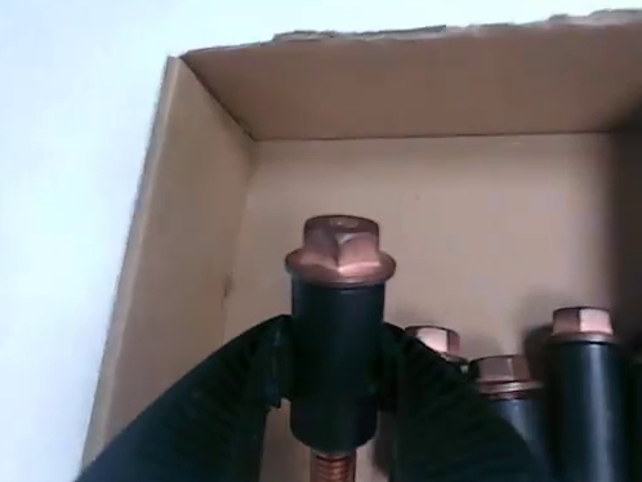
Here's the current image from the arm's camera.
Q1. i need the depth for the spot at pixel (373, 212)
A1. Approx. 196 mm.

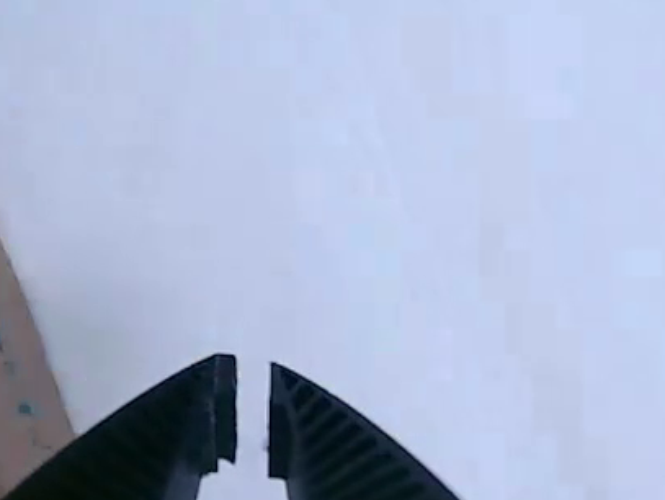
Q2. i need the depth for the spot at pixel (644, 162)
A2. Approx. 227 mm.

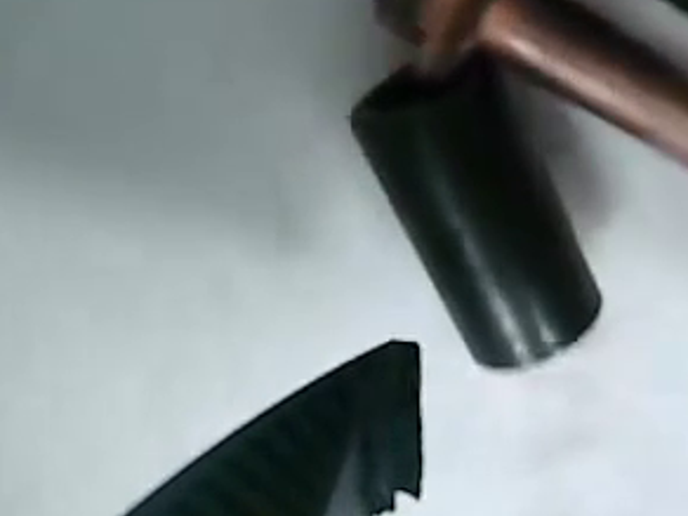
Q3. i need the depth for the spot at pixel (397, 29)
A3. Approx. 114 mm.

